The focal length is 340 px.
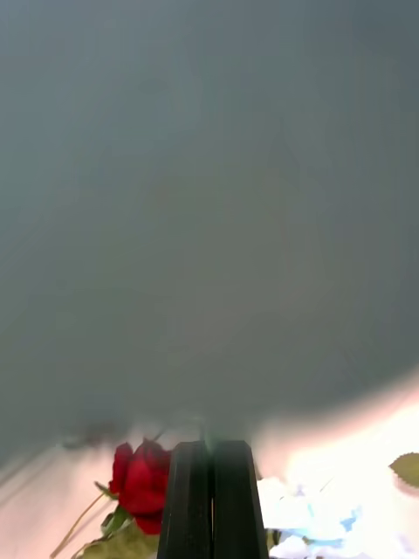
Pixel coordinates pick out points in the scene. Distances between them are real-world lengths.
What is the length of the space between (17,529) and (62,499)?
0.227 ft

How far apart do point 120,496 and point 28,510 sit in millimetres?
199

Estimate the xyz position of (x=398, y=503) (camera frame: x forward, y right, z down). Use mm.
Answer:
(292, 166, 192)

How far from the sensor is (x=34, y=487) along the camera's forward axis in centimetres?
46.8

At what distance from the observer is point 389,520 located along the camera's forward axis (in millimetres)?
287

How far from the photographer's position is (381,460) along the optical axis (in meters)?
0.315

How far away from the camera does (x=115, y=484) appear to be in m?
0.351

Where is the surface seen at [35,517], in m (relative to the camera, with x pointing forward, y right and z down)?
(0.438, -0.219, 0.306)

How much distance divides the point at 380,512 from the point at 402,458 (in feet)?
0.163

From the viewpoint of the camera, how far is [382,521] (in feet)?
0.948

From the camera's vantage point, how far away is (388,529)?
0.284m

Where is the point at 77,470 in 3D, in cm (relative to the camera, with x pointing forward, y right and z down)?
(45.5, -17.1, 25.4)

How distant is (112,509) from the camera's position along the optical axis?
40.0 cm

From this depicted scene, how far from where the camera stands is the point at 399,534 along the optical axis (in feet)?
0.916

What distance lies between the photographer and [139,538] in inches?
13.88
